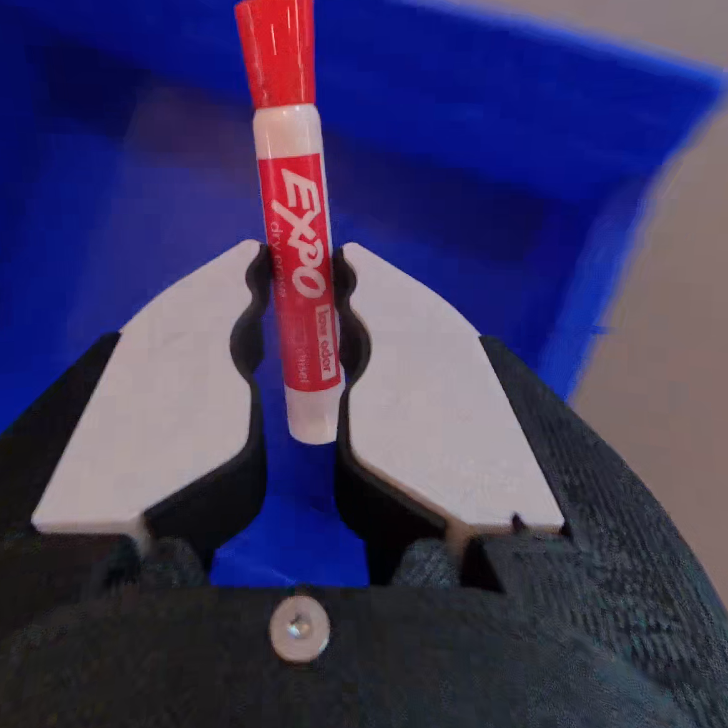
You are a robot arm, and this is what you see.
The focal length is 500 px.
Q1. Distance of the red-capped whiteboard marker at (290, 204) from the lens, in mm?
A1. 118 millimeters

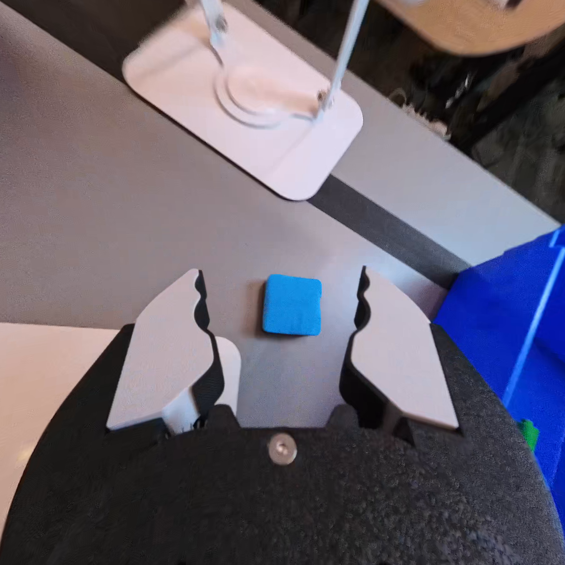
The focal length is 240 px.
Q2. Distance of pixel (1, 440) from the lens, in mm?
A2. 161 millimeters

